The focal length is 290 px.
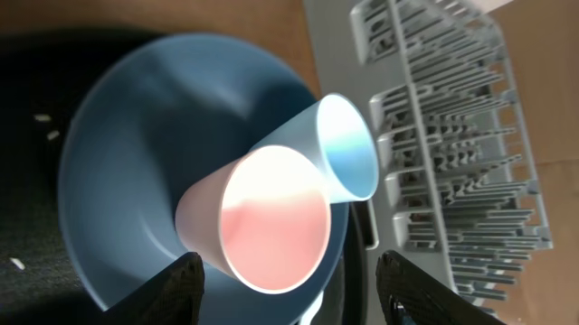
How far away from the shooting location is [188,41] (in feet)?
0.596

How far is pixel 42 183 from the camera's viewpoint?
16.0 centimetres

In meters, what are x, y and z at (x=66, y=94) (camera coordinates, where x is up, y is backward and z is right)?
(0.041, -0.173, -0.134)

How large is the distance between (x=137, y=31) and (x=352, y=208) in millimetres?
249

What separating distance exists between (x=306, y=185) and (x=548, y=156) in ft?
2.598

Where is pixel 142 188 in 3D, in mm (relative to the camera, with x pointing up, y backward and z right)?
(-16, -190, -97)

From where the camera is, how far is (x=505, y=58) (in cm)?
60.0

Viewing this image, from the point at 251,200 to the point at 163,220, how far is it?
2.41 inches

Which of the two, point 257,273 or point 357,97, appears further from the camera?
point 357,97

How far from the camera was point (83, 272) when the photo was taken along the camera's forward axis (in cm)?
12.6

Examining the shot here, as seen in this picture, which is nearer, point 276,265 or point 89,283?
point 89,283

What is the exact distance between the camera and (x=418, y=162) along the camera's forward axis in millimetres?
273

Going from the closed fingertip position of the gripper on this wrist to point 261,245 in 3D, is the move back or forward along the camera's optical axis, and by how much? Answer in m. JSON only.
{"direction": "forward", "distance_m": 0.094}

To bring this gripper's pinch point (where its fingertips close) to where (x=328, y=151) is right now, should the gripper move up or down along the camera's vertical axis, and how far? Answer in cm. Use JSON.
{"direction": "up", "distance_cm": 4.3}

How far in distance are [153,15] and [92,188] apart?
143 millimetres

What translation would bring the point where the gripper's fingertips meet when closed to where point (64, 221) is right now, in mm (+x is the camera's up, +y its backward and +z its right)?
(9, -29, -96)

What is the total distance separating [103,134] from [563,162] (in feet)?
2.942

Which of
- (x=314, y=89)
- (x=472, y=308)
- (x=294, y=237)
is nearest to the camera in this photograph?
(x=472, y=308)

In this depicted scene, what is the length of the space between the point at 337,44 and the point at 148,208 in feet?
0.816

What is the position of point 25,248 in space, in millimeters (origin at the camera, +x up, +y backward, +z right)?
(-44, -151, -138)

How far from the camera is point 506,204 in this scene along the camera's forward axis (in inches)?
23.76

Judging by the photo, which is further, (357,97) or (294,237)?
(357,97)

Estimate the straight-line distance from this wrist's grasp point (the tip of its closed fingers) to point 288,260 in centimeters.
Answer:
8.1

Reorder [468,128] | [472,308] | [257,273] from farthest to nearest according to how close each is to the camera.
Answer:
[468,128] > [257,273] > [472,308]

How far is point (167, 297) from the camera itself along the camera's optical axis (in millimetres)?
69

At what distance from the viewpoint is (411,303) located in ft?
0.241

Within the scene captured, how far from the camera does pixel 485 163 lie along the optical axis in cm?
60.5
